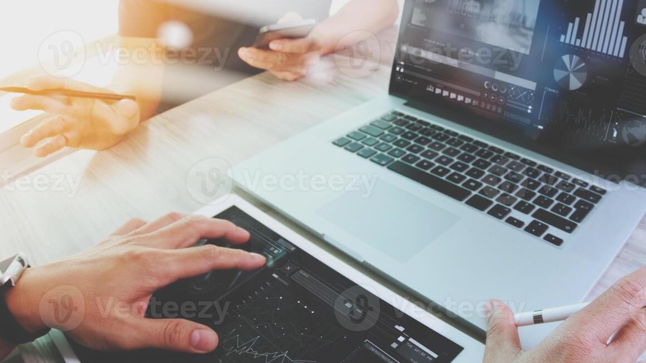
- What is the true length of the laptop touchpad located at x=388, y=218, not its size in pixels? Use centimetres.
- close to 11.5cm
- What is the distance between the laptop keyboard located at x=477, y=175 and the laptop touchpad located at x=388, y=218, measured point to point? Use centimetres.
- Around 9.7cm, point to point.
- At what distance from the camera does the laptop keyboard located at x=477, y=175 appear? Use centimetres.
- Estimated at 57.9cm.
